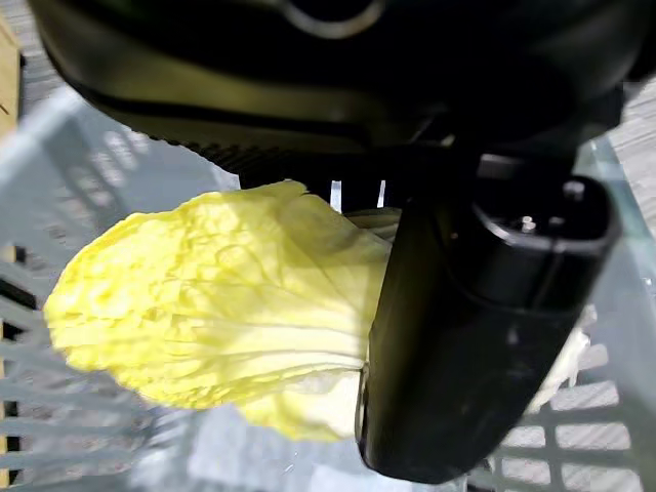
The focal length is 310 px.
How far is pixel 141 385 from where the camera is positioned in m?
0.097

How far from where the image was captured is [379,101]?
2.00 inches

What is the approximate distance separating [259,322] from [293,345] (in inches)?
0.48

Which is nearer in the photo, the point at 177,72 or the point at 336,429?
the point at 177,72

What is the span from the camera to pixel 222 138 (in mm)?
70

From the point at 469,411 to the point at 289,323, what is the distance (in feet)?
0.169

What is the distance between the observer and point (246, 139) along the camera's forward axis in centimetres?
6.8

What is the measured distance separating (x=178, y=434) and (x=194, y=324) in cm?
24.0

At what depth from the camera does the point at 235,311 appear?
9.1 cm

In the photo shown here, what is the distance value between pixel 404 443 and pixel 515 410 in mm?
27

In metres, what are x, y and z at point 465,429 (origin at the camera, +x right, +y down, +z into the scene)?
(0.028, 0.039, 0.069)

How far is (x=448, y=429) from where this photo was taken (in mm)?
70

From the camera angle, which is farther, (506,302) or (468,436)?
(468,436)

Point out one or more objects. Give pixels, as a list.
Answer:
- pale yellow cabbage (214, 308)

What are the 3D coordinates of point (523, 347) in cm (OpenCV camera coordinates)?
(3.2, 1.6, 5.4)

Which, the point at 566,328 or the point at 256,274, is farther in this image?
the point at 256,274

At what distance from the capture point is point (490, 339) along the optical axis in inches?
2.13

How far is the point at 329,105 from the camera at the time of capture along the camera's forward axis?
5.2cm
